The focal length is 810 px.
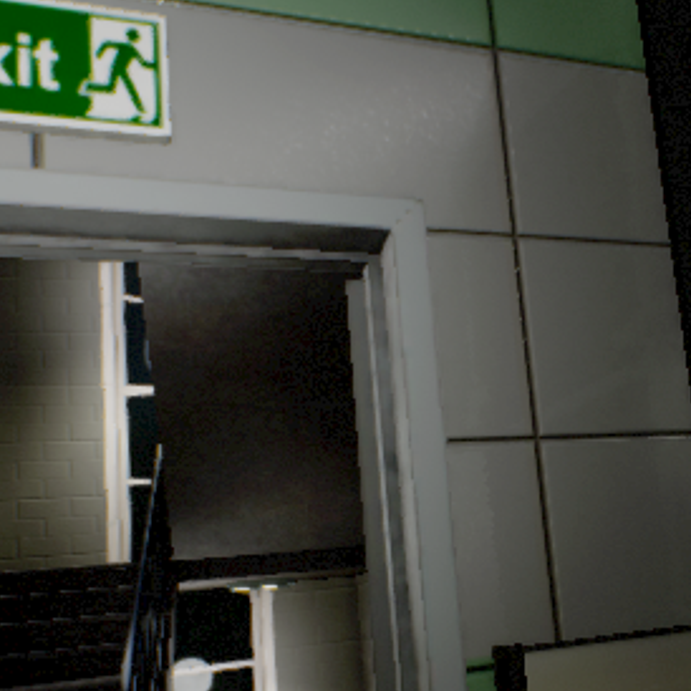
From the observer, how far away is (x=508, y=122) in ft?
6.79

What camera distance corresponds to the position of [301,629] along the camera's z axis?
24.5ft

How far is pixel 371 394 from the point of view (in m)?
2.04

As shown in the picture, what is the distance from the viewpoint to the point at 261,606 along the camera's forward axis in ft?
24.8

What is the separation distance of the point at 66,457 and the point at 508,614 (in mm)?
6667

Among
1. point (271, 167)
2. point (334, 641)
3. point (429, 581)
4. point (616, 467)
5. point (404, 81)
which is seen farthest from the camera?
point (334, 641)

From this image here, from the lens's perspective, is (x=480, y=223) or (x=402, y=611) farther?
(x=480, y=223)

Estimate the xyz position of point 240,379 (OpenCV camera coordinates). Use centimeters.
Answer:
(-54, 22, 472)

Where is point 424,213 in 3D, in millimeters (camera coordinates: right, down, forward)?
(194, -293, 1924)

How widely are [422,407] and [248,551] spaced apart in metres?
4.32

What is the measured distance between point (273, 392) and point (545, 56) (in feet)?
9.82

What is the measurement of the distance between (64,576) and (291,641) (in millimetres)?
2453

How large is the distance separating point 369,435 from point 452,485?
0.32 metres

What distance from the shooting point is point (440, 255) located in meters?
1.92

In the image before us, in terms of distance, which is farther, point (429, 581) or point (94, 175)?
point (94, 175)

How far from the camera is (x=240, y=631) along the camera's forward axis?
24.9 ft

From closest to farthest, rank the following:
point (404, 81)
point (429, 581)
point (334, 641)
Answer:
point (429, 581), point (404, 81), point (334, 641)

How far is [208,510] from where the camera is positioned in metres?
5.45

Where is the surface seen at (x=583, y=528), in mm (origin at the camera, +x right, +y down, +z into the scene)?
(544, 420, 1755)

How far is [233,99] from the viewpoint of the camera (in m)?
1.97

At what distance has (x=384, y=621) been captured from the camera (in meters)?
1.86

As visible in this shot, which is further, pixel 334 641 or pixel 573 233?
pixel 334 641

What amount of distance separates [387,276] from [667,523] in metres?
0.89
